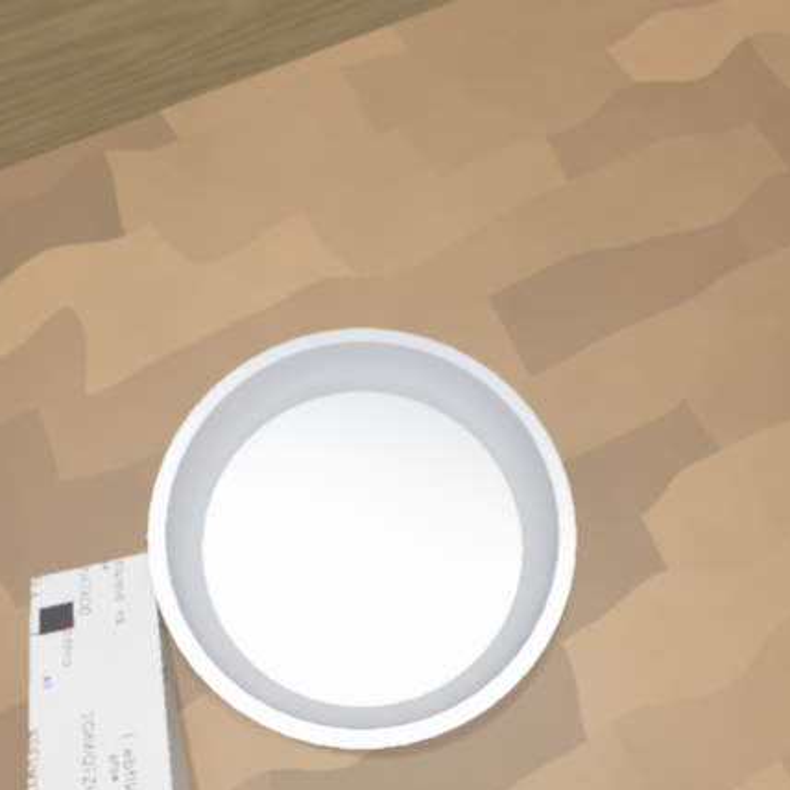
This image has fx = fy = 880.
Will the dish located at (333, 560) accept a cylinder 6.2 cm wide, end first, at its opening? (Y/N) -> Y.
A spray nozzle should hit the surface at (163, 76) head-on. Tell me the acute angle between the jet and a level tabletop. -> 0°.
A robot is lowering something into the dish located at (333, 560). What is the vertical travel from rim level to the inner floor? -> 2.7 cm.
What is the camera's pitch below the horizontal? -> 69°.
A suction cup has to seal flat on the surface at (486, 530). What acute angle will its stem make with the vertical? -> 0°.
